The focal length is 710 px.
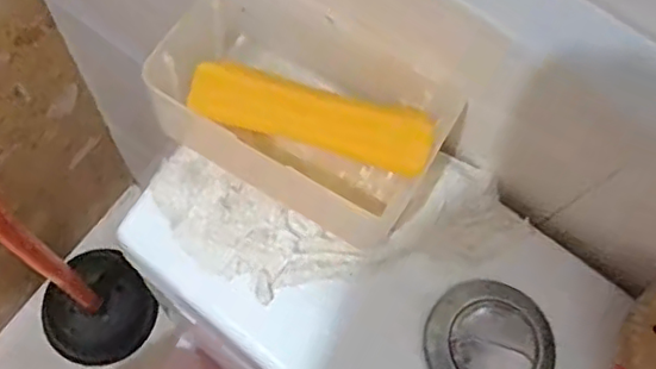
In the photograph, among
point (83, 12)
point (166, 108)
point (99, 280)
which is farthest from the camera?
point (99, 280)

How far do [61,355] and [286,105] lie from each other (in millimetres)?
859

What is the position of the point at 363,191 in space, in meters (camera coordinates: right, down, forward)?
(0.017, 0.003, 0.339)

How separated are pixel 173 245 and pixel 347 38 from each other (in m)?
0.129

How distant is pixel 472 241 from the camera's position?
334mm

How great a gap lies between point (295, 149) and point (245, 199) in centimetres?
3.4

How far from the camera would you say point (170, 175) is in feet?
1.110

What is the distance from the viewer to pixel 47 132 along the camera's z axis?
758 millimetres

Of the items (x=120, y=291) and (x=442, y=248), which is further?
(x=120, y=291)

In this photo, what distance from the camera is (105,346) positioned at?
3.278ft

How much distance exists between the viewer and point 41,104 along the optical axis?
2.301 feet

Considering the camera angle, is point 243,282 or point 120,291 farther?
point 120,291

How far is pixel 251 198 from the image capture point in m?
0.335

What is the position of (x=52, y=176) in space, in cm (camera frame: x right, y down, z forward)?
(-33.0, -0.9, 83.3)

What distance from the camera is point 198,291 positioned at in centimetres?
33.0

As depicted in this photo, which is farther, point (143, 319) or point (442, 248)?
point (143, 319)

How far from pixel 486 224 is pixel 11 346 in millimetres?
875

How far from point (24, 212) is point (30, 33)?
30.4 centimetres

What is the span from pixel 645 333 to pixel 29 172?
26.50 inches

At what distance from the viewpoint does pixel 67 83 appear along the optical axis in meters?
0.716

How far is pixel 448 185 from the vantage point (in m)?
0.348

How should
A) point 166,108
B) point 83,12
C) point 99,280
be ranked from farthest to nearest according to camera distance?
point 99,280, point 83,12, point 166,108

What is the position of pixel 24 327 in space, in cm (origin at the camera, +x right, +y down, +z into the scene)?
(-44.1, 20.8, 100.7)
